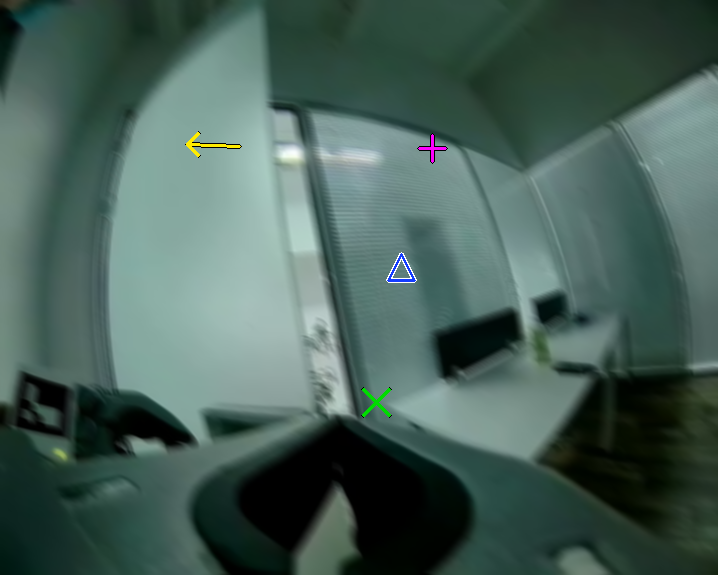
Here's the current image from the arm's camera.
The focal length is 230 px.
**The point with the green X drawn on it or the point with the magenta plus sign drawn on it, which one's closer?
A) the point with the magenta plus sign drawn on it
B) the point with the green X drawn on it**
B

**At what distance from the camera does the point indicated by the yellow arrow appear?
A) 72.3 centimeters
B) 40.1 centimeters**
A

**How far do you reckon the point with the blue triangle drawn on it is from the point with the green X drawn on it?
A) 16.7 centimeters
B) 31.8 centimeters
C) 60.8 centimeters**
C

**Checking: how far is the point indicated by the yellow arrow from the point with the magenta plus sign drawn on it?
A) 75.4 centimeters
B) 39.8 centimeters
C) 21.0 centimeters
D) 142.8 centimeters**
D

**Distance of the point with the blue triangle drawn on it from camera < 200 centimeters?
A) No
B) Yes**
B

